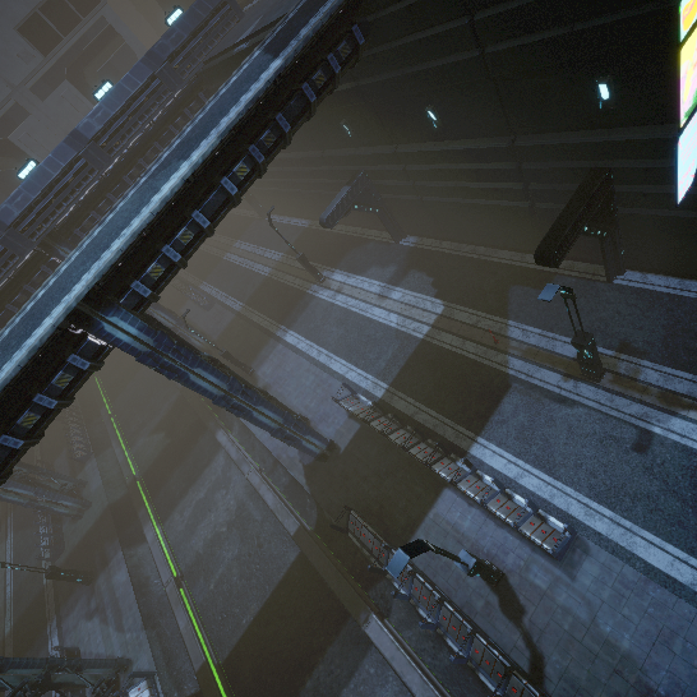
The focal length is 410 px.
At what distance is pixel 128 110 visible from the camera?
22.2 metres

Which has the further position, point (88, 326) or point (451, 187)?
point (451, 187)

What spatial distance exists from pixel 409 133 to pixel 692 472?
1560 cm

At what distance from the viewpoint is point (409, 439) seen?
54.1 feet

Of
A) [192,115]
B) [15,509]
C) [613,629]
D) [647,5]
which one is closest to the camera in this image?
[647,5]

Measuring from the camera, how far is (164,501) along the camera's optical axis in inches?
1020

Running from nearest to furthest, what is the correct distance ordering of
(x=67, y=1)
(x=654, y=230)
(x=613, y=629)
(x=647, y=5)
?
(x=647, y=5) → (x=613, y=629) → (x=654, y=230) → (x=67, y=1)

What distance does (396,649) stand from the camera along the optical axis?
1353 cm

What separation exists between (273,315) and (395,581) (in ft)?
61.2

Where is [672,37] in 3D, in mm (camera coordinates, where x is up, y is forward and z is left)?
(6851, 8895, -7141)

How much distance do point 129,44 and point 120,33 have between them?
98cm

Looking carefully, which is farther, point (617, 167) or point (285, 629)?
point (285, 629)

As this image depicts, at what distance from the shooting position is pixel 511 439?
14673 mm

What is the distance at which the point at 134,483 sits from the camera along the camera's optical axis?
2748 centimetres

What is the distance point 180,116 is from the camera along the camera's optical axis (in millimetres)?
24197

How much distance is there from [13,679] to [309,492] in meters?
13.1

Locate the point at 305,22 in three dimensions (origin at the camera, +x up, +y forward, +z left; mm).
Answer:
(10368, 13058, 1351)

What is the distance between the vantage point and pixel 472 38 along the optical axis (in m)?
11.8

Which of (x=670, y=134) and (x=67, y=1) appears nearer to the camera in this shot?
(x=670, y=134)

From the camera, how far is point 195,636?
1829 centimetres

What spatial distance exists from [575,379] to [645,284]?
4526 millimetres

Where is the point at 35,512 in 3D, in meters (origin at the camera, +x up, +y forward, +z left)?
(-11.87, 29.92, 22.62)

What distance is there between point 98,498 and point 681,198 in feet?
113
